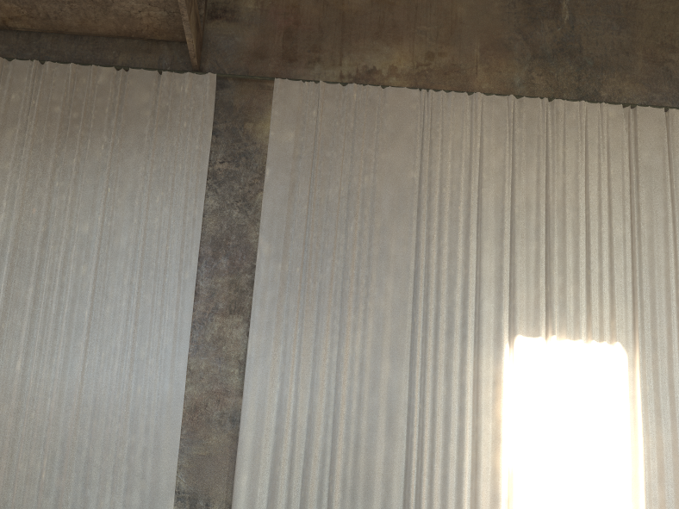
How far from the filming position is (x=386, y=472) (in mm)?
11093

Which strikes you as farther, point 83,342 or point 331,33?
point 331,33

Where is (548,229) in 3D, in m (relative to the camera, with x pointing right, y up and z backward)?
(3.40, 0.38, -12.69)

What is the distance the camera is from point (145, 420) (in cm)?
1116

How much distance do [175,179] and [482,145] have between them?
5.14 m

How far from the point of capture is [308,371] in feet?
38.1

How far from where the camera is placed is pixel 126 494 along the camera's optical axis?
35.3ft

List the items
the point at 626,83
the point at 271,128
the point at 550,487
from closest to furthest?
1. the point at 550,487
2. the point at 271,128
3. the point at 626,83

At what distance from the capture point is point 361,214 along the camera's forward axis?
12.6 m

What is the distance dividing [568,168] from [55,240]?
8476 mm

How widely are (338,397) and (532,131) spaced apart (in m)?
5.66

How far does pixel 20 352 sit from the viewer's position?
37.5ft

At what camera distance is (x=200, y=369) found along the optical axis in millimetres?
11664

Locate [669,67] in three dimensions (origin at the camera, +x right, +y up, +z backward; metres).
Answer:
(5.76, 3.21, -14.15)

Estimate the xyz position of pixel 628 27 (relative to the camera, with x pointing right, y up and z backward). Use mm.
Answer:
(5113, 3959, -14413)

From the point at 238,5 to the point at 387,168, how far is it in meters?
4.07

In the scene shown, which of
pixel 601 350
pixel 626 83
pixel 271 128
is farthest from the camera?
pixel 626 83

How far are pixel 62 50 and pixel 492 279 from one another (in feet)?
27.2

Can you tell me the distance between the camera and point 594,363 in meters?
11.9

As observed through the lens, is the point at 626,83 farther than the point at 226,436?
Yes

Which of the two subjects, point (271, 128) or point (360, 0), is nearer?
point (271, 128)

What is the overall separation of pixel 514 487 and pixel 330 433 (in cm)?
288

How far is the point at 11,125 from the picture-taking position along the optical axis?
42.1 ft
